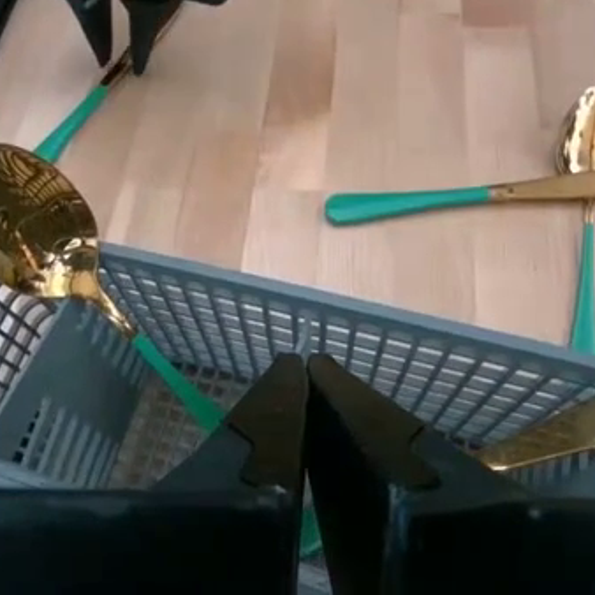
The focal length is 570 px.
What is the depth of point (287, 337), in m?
0.23
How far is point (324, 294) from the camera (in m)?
0.20
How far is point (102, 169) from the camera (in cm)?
41.6
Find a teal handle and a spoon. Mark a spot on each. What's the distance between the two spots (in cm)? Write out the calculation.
Teal handle: pixel (358, 206), depth ≈ 36.8 cm
Spoon: pixel (592, 146), depth ≈ 34.8 cm
Offset in the image plane ≈ 14.5 cm
Depth offset = 36.8 − 34.8 = 2.0 cm
Total distance = √(offset in the image plane² + depth offset²) = √(14.5² + 2.0²) = 14.6 cm
